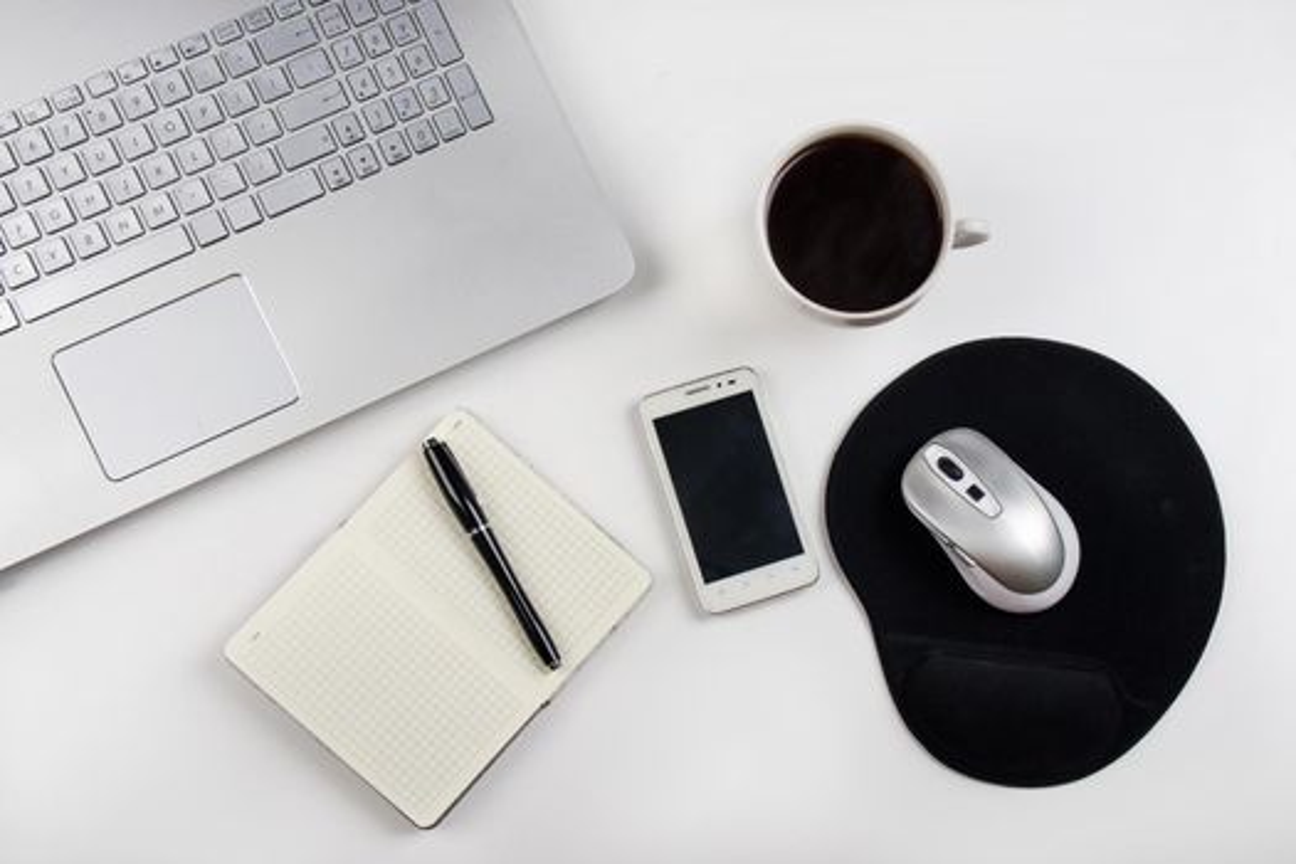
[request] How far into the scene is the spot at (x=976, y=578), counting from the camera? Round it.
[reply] That's 103 cm.
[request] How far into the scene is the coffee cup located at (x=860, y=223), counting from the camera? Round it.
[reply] That's 100 cm.
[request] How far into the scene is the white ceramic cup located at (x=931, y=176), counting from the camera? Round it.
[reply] That's 99 cm.
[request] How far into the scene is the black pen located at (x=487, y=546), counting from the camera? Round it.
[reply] That's 104 cm.
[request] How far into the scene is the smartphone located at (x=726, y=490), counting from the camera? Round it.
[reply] That's 106 cm.
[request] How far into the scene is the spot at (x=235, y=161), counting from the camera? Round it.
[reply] That's 102 cm.
